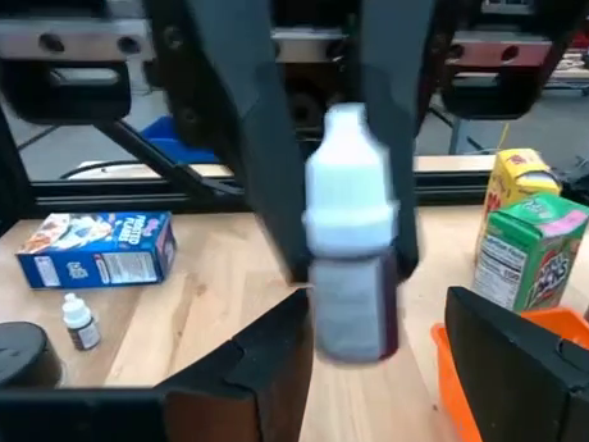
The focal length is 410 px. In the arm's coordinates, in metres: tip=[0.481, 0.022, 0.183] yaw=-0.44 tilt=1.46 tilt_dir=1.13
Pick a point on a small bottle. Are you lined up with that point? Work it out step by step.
Small bottle: pixel (350, 244)
Spot straight below the gripper: (378, 303)
Offset right in the image ≈ -0.008 m
Offset up in the image ≈ -0.021 m, ignoring height (the point only appears above the landing spot because of the viewpoint)
Image right, in the arm's axes = (cos(yaw), sin(yaw)) = (cos(-0.44), sin(-0.44)) = (0.905, -0.426)
Image up, in the arm's axes = (-sin(yaw), cos(yaw)) = (0.426, 0.905)
Move = offset right · image right + offset up · image up = -0.008 · (0.905, -0.426) + (-0.021) · (0.426, 0.905) = (-0.016, -0.016) m
New position = tip + move = (0.481, 0.022) + (-0.016, -0.016) = (0.465, 0.006) m
Length of the move = √((-0.016)² + (-0.016)²) = 0.023 m
Lined up (within 0.02 m)? 0.023 ≥ 0.02, so no
